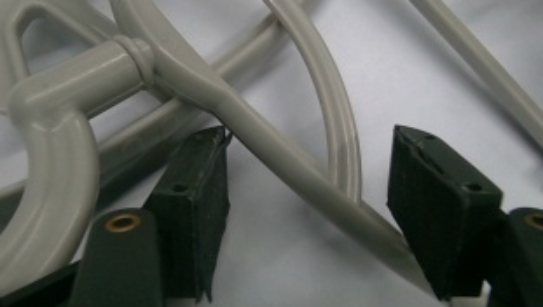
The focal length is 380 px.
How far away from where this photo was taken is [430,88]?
5.52 inches

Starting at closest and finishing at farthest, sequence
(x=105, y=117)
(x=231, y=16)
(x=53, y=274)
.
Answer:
(x=53, y=274)
(x=105, y=117)
(x=231, y=16)

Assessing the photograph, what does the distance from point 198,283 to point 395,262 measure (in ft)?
0.19

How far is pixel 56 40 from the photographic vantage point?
11.1 centimetres

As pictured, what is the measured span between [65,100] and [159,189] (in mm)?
28

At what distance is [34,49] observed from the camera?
10.8cm

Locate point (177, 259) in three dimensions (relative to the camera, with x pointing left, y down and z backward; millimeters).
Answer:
(17, 19, -69)

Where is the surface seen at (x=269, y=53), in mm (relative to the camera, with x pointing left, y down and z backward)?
(1, -34, -125)

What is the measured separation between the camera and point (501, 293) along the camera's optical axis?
0.07m

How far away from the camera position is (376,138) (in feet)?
0.42

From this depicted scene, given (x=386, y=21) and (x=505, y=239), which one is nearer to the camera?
(x=505, y=239)

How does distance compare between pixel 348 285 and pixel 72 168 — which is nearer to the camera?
pixel 72 168

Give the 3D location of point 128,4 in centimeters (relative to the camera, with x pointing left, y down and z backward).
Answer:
(3.5, -3.6, -8.9)

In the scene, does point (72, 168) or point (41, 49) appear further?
point (41, 49)

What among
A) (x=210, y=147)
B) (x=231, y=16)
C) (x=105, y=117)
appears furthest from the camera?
(x=231, y=16)

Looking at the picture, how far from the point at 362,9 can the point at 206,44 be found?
64 millimetres

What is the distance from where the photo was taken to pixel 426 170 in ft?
0.26

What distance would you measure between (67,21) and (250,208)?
0.07m

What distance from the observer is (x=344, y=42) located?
0.452ft

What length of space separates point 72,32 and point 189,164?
0.193 ft

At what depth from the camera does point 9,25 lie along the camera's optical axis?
9.5 centimetres

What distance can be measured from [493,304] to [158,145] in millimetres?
85

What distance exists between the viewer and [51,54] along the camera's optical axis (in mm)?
109
